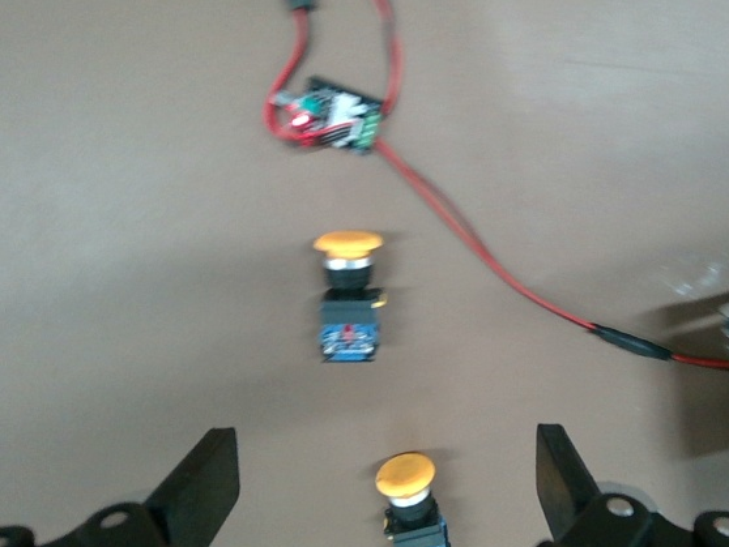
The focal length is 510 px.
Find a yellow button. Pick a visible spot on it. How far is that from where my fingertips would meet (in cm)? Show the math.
Where the fingertips would meet: at (390, 437), depth ≈ 16.4 cm
Yellow button: at (405, 474), depth ≈ 32.7 cm
Forward = object depth - fingertip depth = 32.7 - 16.4 = 16.3 cm
Right of the fingertips ≈ 0.0 cm
Down from the fingertips ≈ 8.6 cm
Distance = sqrt(forward^2 + right^2 + down^2) = sqrt(16.3^2 + 0.0^2 + 8.6^2) = 18.4 cm
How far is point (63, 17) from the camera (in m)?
0.299
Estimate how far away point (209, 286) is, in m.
0.327
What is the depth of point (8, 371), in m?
0.328
